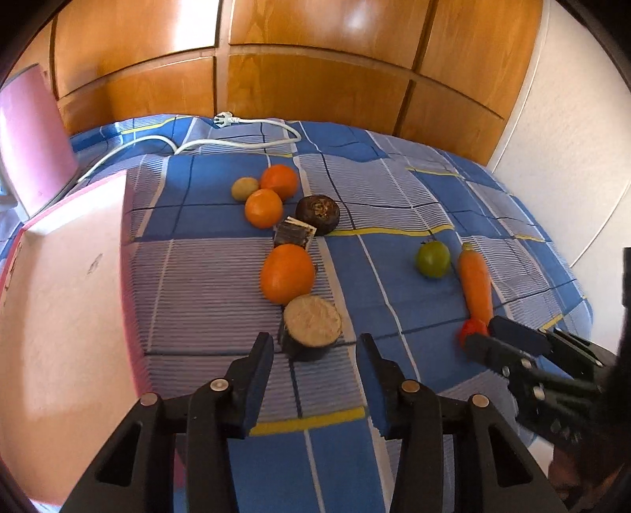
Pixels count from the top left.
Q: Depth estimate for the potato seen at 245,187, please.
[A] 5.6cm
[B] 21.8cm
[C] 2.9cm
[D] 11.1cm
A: [B] 21.8cm
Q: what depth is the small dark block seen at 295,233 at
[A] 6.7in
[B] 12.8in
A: [A] 6.7in
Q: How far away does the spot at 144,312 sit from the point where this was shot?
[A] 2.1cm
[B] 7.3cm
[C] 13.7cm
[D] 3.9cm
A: [C] 13.7cm
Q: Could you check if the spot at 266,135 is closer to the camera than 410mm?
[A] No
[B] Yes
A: [B] Yes
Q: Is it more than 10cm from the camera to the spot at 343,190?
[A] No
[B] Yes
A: [B] Yes
